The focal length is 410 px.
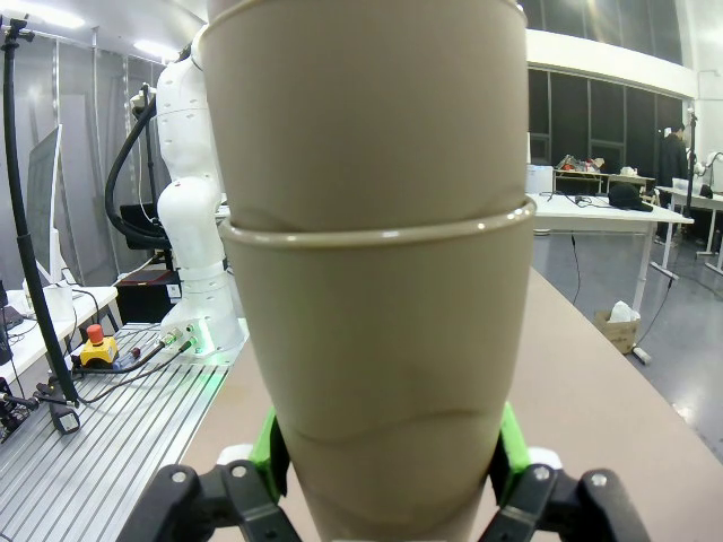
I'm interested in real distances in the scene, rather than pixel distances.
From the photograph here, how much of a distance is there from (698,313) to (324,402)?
3727 mm

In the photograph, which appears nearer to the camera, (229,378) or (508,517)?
(508,517)

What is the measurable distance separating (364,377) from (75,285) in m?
1.288

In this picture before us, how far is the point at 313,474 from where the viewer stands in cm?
9.8

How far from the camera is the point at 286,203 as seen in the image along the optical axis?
0.066 metres

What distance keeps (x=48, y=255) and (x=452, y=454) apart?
1.021 metres

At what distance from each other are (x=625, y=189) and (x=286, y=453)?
231.5 centimetres

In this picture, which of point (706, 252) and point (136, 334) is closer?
point (136, 334)

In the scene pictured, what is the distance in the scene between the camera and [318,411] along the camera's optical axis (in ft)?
0.275

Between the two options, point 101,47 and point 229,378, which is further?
point 101,47

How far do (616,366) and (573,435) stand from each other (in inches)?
7.35

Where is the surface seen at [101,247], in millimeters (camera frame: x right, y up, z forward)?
(-2728, 396, 3605)

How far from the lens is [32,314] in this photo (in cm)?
84.6

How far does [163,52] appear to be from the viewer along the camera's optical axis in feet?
13.500

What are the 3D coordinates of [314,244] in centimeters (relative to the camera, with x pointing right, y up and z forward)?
(-0.8, 0.7, 6.6)

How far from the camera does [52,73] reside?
2.466m

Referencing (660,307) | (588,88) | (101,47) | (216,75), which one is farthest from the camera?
(588,88)

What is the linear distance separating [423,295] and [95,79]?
4.591m

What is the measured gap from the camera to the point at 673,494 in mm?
278

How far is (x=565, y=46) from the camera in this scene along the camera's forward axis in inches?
195.37

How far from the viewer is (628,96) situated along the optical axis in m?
5.156

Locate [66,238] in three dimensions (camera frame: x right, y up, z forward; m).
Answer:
(-2.716, 0.430, 2.995)

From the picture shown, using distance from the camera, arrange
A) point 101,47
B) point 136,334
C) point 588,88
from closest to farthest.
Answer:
point 136,334
point 101,47
point 588,88
